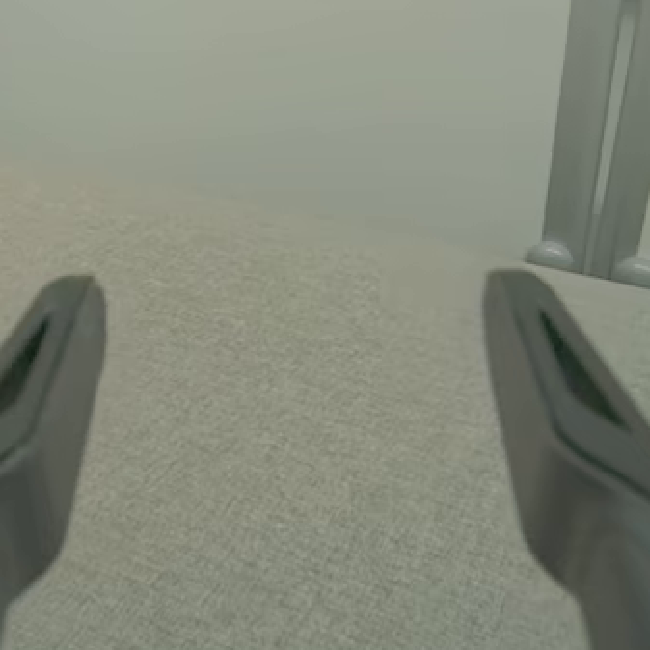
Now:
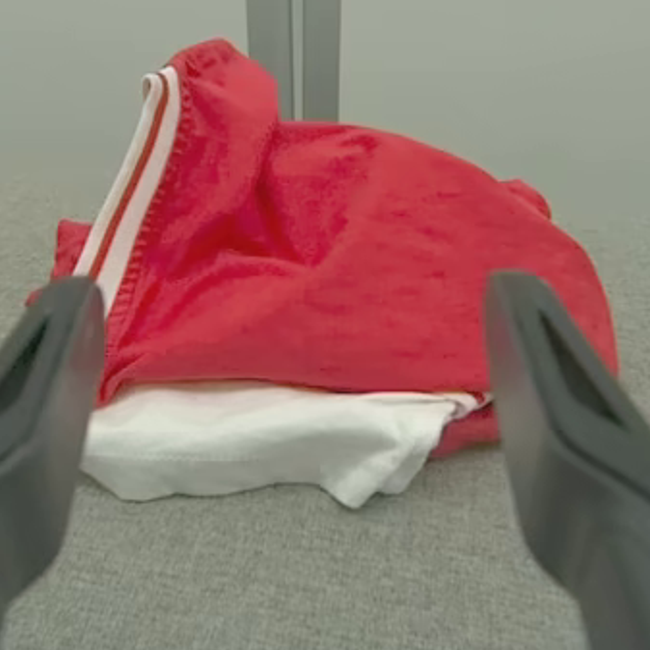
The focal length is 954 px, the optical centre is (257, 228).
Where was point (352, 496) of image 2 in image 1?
out of view
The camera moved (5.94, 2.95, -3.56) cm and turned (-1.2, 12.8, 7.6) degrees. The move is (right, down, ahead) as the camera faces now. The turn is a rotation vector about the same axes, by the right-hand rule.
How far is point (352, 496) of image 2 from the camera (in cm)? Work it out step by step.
Same point in image 1: out of view, so can't triangulate
Estimated depth ≈ 28.0 cm
